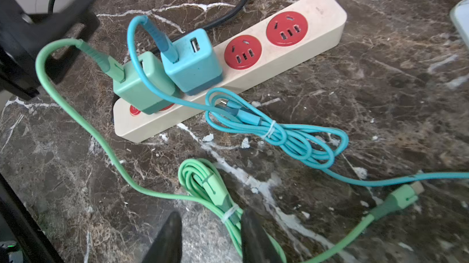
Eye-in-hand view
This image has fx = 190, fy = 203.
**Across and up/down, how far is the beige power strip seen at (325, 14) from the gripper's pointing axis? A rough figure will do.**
It's 102 millimeters right and 83 millimeters up.

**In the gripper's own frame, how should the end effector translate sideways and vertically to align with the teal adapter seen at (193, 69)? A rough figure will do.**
It's 15 millimeters left and 47 millimeters up in the gripper's frame.

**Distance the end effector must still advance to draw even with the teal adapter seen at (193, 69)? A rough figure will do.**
88 millimeters more.

